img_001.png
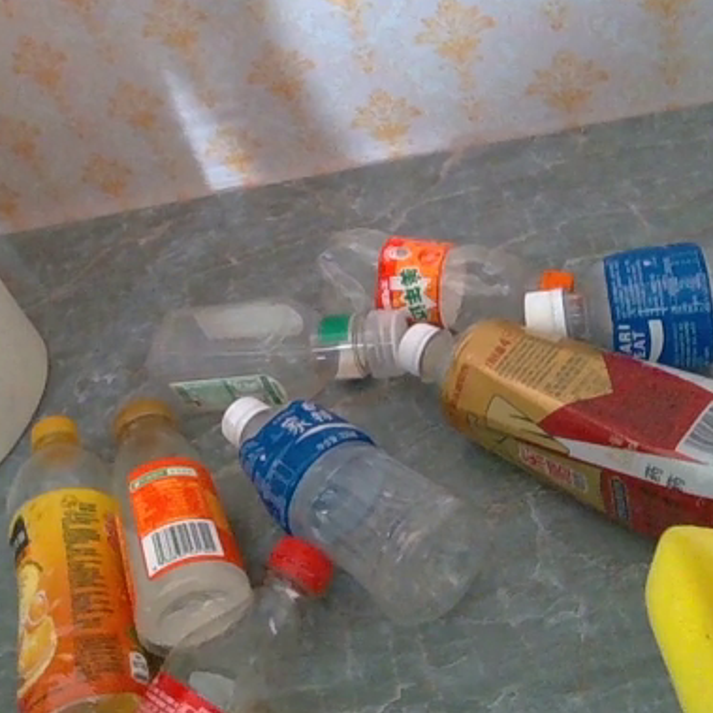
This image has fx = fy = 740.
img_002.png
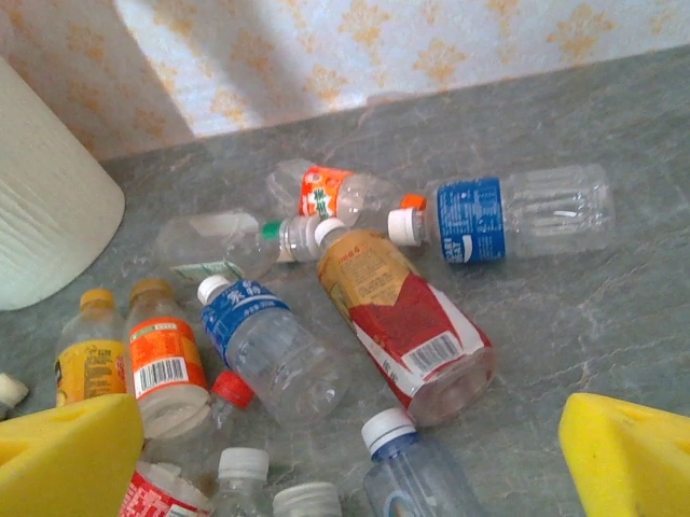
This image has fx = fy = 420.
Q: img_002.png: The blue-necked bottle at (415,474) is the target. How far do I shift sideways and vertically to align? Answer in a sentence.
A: The end effector points straight at the blue-necked bottle at (415,474) after shifting 1.5 inches right and 5.8 inches down.
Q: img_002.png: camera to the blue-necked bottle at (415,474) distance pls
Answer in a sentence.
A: Measured from the camera, the blue-necked bottle at (415,474) is 9.5 inches away.
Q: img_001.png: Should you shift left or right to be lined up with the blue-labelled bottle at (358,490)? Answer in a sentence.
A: The lateral correction needed for the blue-labelled bottle at (358,490) is to the right.
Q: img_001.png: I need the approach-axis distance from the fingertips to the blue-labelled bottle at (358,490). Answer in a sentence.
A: Only counting the approach direction, the blue-labelled bottle at (358,490) is forward of the fingertip plane by 7.7 inches.
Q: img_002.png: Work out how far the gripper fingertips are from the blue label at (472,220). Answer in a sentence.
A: From the fingertips, the distance to the blue label at (472,220) comes to 9.4 inches.
